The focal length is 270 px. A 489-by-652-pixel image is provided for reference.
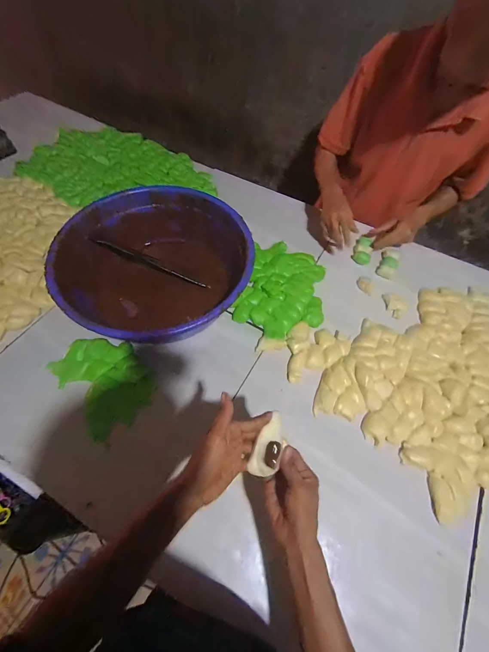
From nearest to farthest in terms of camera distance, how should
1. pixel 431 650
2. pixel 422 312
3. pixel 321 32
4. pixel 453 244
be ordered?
pixel 431 650
pixel 422 312
pixel 321 32
pixel 453 244

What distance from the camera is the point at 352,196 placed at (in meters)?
0.87

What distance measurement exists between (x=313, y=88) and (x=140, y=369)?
121.3 centimetres

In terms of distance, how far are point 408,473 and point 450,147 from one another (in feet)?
2.54

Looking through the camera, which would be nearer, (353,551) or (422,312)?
(353,551)

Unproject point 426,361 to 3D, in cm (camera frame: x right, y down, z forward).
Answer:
(41.5, 8.0, 62.1)

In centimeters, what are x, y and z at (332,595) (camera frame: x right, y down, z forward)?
(10.4, 31.9, 32.2)

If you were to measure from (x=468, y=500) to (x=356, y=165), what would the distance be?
0.85m

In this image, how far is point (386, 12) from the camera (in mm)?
851

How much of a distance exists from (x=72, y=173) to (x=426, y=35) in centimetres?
100.6

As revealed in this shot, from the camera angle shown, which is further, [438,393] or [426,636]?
[438,393]

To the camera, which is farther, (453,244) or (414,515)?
(453,244)

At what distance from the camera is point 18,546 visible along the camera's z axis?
0.61m

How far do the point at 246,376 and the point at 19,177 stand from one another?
3.220 ft

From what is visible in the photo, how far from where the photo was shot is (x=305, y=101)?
108.5 cm

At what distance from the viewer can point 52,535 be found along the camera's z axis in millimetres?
644

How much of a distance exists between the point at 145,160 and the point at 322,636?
1.24 m

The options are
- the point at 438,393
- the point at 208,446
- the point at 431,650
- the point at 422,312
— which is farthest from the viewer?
the point at 422,312

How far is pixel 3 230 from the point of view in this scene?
29.83 inches

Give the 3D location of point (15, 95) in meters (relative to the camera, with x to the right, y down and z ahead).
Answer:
(-1.012, -1.019, 1.208)

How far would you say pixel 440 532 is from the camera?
0.48 meters

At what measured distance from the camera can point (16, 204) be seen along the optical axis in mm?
809

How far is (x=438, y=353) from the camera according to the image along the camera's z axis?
631mm
